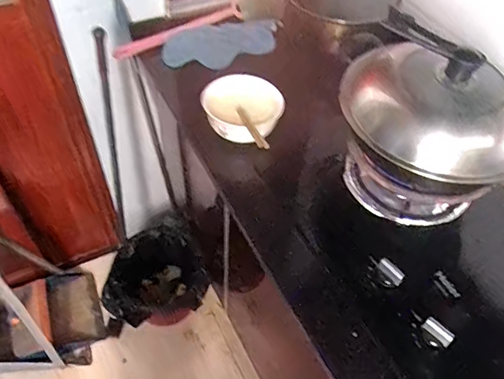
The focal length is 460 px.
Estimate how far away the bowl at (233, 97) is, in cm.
84.5
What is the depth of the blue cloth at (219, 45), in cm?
105.2
